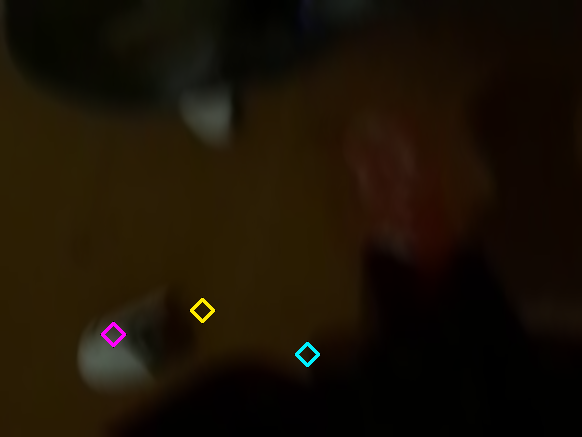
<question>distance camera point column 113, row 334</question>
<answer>about 18.1 centimetres</answer>
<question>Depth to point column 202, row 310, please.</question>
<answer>about 18.7 centimetres</answer>
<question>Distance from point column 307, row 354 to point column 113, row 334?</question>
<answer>about 3.7 centimetres</answer>
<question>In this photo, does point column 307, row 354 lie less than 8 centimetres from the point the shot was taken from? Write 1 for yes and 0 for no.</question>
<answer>0</answer>
